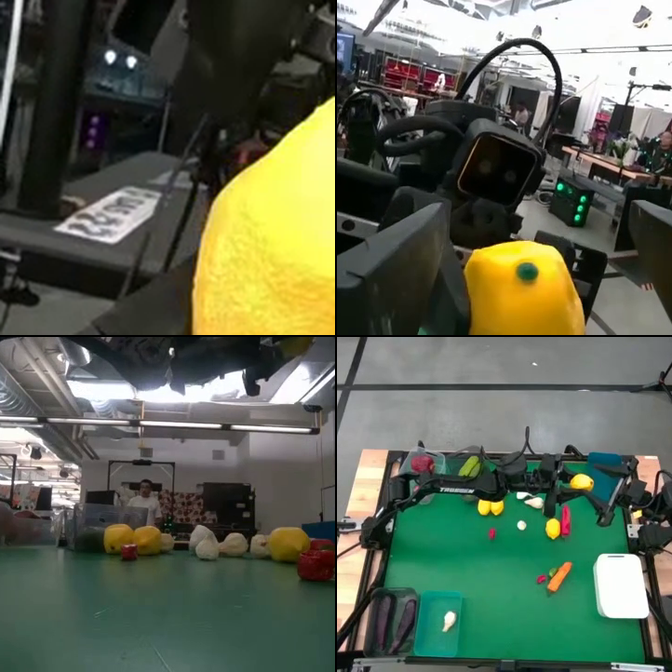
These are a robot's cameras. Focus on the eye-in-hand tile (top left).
Which one is more in the foreground, the surface at (323,80) or the surface at (95,288)? The surface at (323,80)
I'm trying to tell which is farther from the camera, the surface at (293,300) or the surface at (147,231). The surface at (147,231)
Which is closest to the camera between the surface at (285,329) and the surface at (63,283)? The surface at (285,329)
Using depth, how far is the surface at (63,283) from the surface at (323,80)? Approx. 23.8 inches
The surface at (78,32) — depth? Approx. 29.8 inches
how far away is the surface at (78,32) from the surface at (147,231) Approx. 9.0 inches
